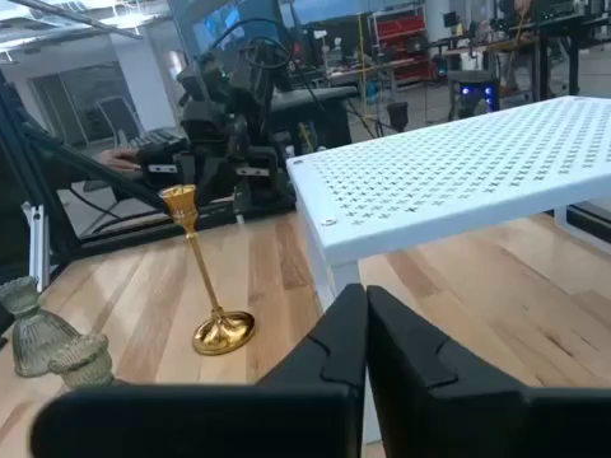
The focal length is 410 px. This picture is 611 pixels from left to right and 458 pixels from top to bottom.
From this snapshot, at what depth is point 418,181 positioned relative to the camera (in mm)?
279

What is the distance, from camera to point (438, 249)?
504 mm

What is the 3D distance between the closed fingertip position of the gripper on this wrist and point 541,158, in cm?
22.7

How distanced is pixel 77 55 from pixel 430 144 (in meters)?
4.440

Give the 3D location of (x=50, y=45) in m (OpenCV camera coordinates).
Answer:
(-2.309, -1.670, 3.882)

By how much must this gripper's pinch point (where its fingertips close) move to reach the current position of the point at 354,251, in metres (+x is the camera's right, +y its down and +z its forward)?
(0.010, -0.007, 0.109)

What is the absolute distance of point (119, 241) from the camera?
2.495ft

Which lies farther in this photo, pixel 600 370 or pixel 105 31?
pixel 105 31

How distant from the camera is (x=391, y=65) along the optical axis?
4224 millimetres

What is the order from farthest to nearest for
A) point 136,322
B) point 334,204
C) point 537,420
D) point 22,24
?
point 22,24 → point 136,322 → point 334,204 → point 537,420

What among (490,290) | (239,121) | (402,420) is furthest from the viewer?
(239,121)

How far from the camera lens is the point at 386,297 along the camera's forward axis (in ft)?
0.310

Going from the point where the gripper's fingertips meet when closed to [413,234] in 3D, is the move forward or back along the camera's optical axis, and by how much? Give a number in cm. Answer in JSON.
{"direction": "forward", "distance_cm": 11.1}

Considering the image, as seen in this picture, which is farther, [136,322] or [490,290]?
[136,322]

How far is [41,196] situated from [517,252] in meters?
0.731

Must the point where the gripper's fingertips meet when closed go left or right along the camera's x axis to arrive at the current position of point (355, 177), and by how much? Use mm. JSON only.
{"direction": "right", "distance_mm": 23}

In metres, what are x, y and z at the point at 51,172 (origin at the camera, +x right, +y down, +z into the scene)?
(-0.437, -0.098, 0.738)

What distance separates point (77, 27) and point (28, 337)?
4.289 m

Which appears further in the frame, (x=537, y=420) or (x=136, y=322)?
(x=136, y=322)

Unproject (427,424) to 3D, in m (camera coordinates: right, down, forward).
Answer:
(0.018, 0.029, 0.059)

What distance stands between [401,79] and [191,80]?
4.109 m

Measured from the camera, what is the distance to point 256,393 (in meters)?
0.035

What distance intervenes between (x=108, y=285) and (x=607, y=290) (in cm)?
62.1

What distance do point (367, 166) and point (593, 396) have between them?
31.9 cm

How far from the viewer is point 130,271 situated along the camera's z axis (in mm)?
650

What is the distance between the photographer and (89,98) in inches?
154.27

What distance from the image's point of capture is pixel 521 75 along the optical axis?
4.143 meters
